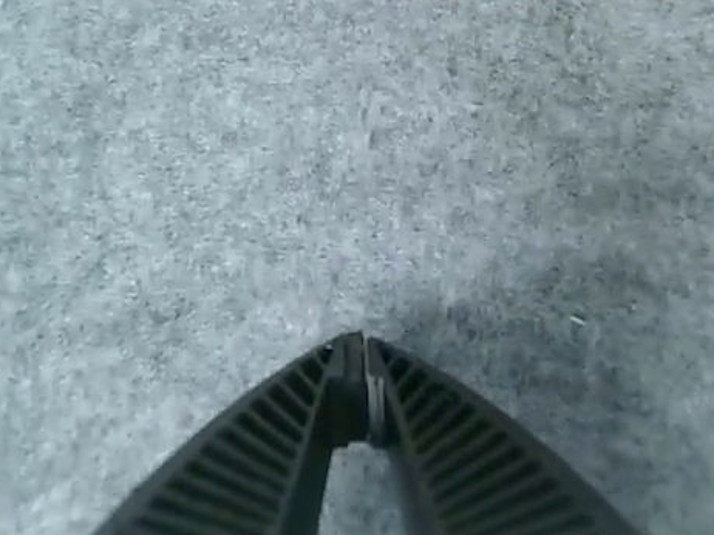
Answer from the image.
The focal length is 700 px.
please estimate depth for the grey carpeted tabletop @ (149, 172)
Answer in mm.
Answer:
That's 181 mm.
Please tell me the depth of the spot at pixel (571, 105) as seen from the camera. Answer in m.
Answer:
Maybe 0.177 m.
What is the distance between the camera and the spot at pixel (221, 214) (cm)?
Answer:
About 17.7 cm.
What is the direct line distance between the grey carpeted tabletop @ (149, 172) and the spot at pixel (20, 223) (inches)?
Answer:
Roughly 1.3 in in a straight line.
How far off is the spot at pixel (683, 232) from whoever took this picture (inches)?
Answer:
Estimated at 6.5 in.
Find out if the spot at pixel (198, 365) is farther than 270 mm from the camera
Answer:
no
